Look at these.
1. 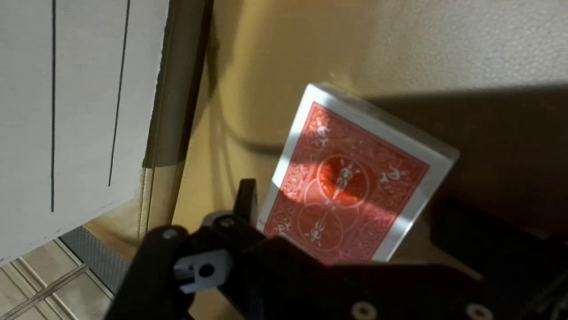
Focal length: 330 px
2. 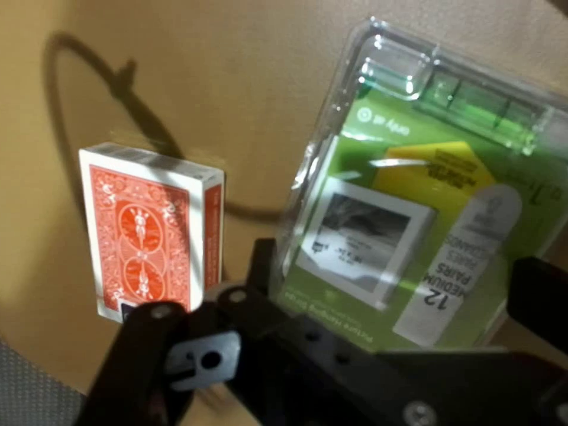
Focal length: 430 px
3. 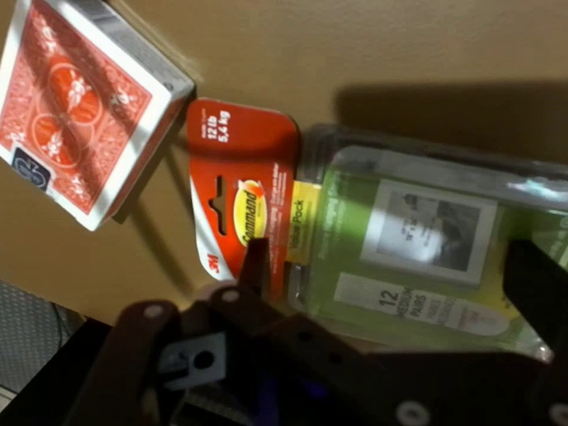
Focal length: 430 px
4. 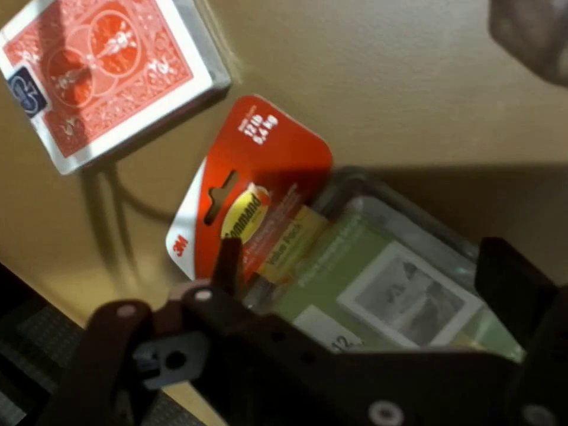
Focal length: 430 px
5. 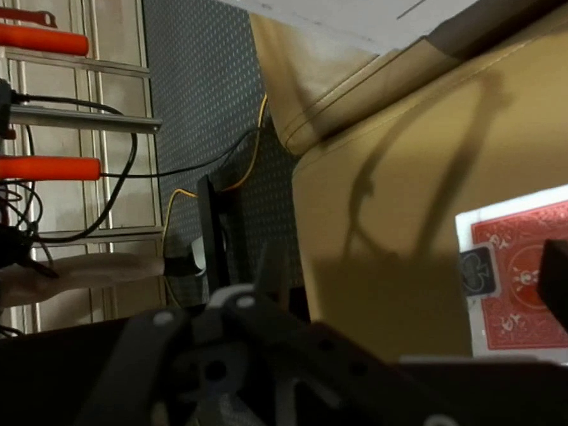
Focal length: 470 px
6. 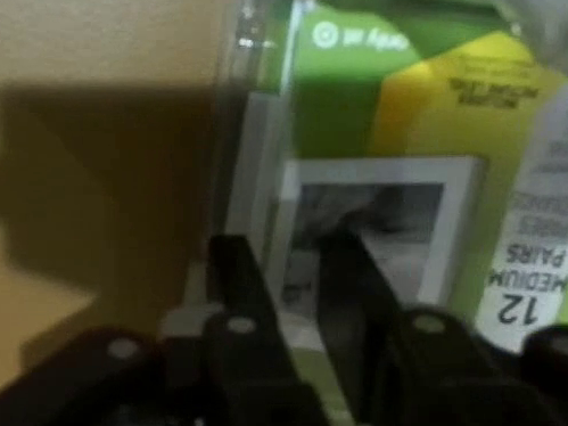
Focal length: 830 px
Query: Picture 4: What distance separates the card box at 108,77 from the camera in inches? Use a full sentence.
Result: The camera sees the card box at 108,77 at a depth of 7.1 in.
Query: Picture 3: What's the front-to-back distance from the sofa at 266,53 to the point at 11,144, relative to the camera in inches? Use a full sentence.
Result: The additional distance from the camera to the point at 11,144, beyond the sofa at 266,53, is 1.7 in.
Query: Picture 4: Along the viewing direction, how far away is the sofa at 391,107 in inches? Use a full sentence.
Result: The distance from the camera to the sofa at 391,107 is 6.7 in.
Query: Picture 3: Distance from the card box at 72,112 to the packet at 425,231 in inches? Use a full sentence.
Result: The direct distance between the packet at 425,231 and the card box at 72,112 works out to 6.0 in.
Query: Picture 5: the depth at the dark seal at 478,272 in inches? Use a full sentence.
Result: The distance from the camera to the dark seal at 478,272 is 7.5 in.
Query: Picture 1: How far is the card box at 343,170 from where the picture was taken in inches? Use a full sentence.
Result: Measured from the camera, the card box at 343,170 is 5.6 in away.
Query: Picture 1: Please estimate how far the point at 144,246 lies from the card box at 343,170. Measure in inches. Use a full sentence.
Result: The vector from the point at 144,246 to the card box at 343,170 has a length of 3.3 in.
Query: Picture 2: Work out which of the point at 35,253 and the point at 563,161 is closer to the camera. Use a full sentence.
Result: Of the point at 35,253 and the point at 563,161, nearest the camera position is the point at 563,161.
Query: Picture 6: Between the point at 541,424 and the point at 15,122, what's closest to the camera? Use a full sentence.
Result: Checking the point at 541,424 against the point at 15,122, the one with less depth is the point at 541,424.
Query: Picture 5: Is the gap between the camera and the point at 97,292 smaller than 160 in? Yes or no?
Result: yes
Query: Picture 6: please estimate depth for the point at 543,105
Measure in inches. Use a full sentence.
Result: The range from the camera to the point at 543,105 is 6.9 in.
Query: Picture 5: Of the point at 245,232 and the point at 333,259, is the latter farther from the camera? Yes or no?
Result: no
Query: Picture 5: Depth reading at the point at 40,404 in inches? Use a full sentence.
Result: Judging by eye, the point at 40,404 is 15.0 in from the camera.
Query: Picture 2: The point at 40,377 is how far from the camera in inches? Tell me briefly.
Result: The depth of the point at 40,377 is 54.1 in.
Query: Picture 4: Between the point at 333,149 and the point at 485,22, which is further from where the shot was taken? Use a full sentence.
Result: When the point at 485,22 and the point at 333,149 are compared by camera distance, the farther is the point at 333,149.
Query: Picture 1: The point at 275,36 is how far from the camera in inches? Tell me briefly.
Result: The point at 275,36 is at a depth of 7.1 in.
